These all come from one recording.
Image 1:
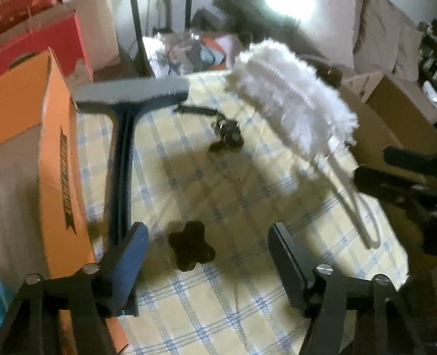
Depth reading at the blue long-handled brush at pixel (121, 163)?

The camera depth at the blue long-handled brush at pixel (121, 163) is 22.9 centimeters.

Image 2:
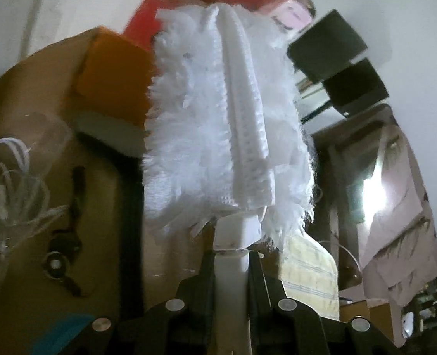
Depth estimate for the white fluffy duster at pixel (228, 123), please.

The white fluffy duster at pixel (228, 123) sits 11.2 centimeters from the camera.

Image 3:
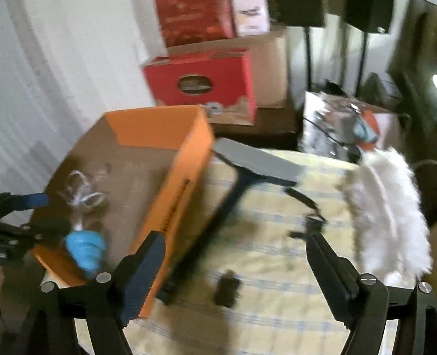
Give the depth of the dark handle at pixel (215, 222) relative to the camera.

The camera is separated from the dark handle at pixel (215, 222) by 28.3 centimeters.

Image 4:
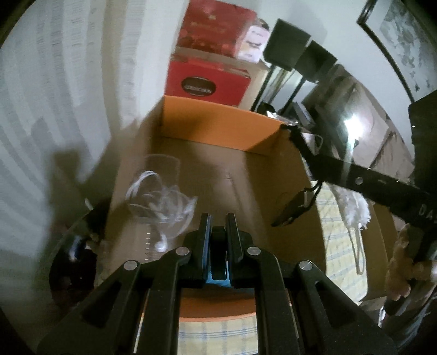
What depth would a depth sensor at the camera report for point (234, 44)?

From the lens, point (234, 44) is about 42.5 centimeters away.

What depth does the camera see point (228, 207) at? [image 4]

Along the camera's viewing axis, point (228, 207) is 27.4 centimeters out.

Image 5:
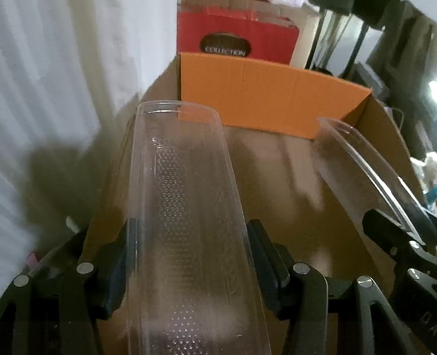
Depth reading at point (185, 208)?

Measured from the camera, point (185, 208) is 12.4 centimeters away.

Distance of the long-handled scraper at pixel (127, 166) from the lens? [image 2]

The long-handled scraper at pixel (127, 166) has a depth from the camera of 24.0 centimeters.

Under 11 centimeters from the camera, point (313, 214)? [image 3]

No

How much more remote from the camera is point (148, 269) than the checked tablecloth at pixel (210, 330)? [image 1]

The depth of point (148, 269) minus the depth of the checked tablecloth at pixel (210, 330) comes out to 2.5 centimeters.

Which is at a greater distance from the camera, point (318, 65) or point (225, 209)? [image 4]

Between point (225, 209) and point (318, 65), the one that lies farther from the camera is point (318, 65).

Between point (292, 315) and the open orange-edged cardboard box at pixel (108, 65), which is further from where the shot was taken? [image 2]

For the open orange-edged cardboard box at pixel (108, 65) versus point (292, 315), the deeper object is the open orange-edged cardboard box at pixel (108, 65).

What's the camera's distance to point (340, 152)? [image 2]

Seen from the camera, point (340, 152) lies at a depth of 91.1 centimeters.

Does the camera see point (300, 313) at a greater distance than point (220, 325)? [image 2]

No

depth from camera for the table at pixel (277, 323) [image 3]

The image puts the table at pixel (277, 323) at a depth of 20.0 centimeters.

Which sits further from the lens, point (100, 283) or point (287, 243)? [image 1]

Of point (287, 243) and point (100, 283), the camera is farther from point (287, 243).

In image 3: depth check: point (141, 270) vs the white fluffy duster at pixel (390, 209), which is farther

Seen from the camera, of point (141, 270) and the white fluffy duster at pixel (390, 209) the further one is the white fluffy duster at pixel (390, 209).

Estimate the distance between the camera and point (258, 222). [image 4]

The camera depth at point (258, 222) is 27.2 centimeters.

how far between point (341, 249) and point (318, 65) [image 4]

The straight-line distance between point (341, 249) and point (318, 65) is 68.4 centimeters.

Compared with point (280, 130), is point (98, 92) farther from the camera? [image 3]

No

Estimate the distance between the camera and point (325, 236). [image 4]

In camera coordinates, point (325, 236) has a depth of 32.1 centimeters.

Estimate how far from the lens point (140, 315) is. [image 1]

The range from the camera to point (140, 315) is 16.5 centimeters.

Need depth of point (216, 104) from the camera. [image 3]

The depth of point (216, 104) is 64.5 centimeters.

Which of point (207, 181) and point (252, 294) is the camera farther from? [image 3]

Between point (207, 181) and point (252, 294), the greater distance from the camera belongs to point (207, 181).

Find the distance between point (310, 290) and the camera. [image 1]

Seen from the camera, point (310, 290) lies at a depth of 6.8 centimeters.

